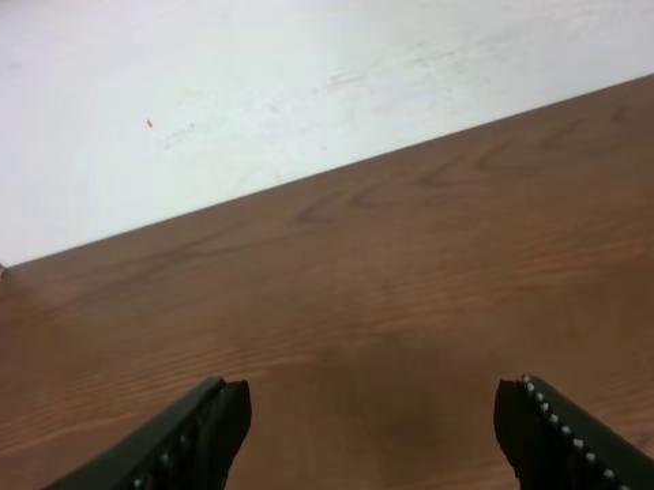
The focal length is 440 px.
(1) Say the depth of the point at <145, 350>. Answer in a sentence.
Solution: Seen from the camera, the point at <145, 350> lies at a depth of 59.7 cm.
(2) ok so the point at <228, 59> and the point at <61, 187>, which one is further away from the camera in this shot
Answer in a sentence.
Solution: Of the point at <228, 59> and the point at <61, 187>, the more distant from the viewpoint is the point at <61, 187>.
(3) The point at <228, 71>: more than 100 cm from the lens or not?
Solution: no
